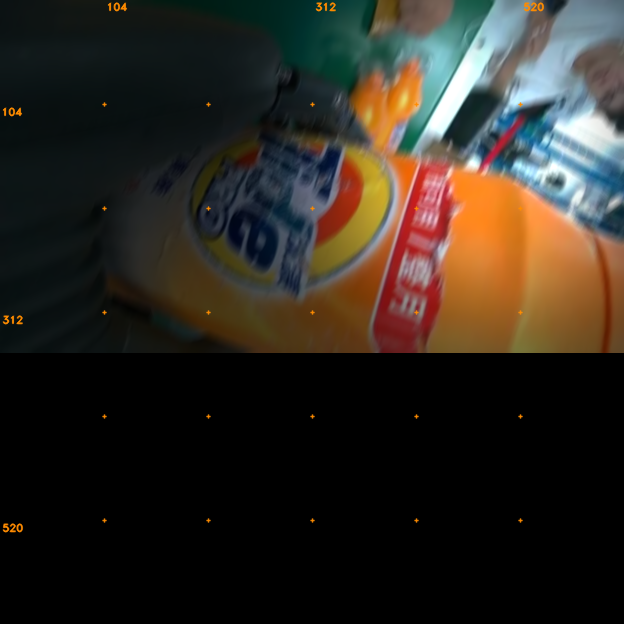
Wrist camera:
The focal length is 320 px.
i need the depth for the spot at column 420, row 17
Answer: I'd estimate 0.441 meters.
